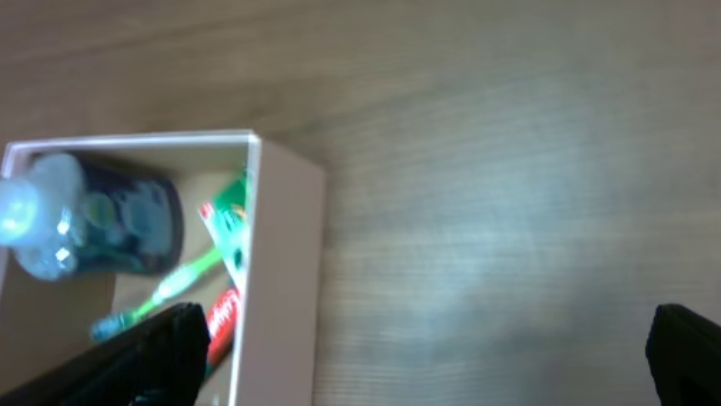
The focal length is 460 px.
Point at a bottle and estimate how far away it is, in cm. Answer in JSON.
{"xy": [84, 219], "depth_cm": 29.4}
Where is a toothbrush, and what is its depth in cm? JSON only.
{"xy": [192, 270], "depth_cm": 34.8}
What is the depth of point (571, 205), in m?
0.327
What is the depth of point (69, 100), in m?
0.440
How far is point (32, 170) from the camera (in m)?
0.286
